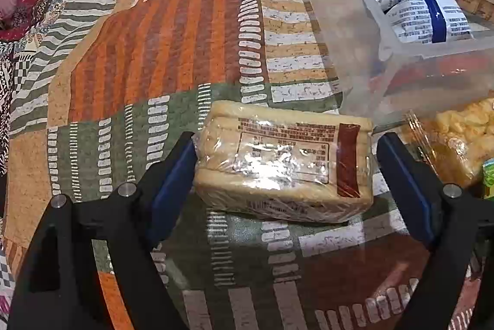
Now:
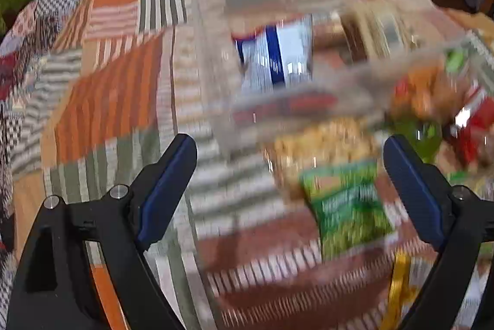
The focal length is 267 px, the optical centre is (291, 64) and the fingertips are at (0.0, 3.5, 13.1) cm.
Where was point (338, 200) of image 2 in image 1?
out of view
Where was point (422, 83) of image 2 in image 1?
out of view
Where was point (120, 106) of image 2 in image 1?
[176, 50]
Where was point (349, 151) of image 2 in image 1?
out of view
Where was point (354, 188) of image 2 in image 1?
out of view
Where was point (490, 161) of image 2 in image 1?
out of view
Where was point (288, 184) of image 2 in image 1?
[460, 175]
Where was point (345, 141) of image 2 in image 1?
out of view
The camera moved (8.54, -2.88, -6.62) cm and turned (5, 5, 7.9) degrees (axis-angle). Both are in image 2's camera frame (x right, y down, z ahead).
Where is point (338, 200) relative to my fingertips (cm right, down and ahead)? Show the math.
Match in image 1: out of view, so can't triangulate
Depth ≈ 16.0 cm
Right of the camera ≈ 3.1 cm
Down from the camera ≈ 9.0 cm
From the fingertips = (right, down, depth) - fingertips = (3.1, 9.0, 16.0) - (0.0, 3.5, 13.1) = (3.1, 5.5, 2.9) cm
Would the fingertips close on that exact spot? no
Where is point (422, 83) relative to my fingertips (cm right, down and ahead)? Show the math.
Match in image 1: out of view, so can't triangulate
Depth ≈ 20.0 cm
Right of the camera ≈ 10.7 cm
Down from the camera ≈ 1.5 cm
From the fingertips = (right, down, depth) - fingertips = (10.7, 1.5, 20.0) - (0.0, 3.5, 13.1) = (10.7, -2.0, 6.9) cm
Would the fingertips close on that exact spot? no
